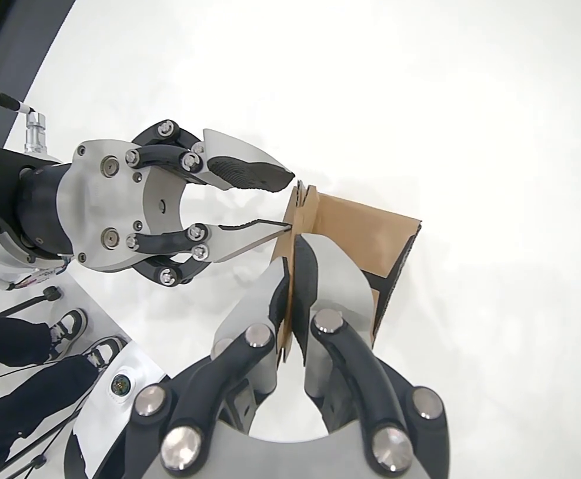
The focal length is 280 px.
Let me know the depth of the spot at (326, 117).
26.8cm.
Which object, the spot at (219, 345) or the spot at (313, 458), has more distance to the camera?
The spot at (219, 345).
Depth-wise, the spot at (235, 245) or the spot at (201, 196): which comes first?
The spot at (235, 245).
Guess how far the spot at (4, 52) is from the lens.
64.4cm.
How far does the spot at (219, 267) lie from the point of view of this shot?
29.5cm.
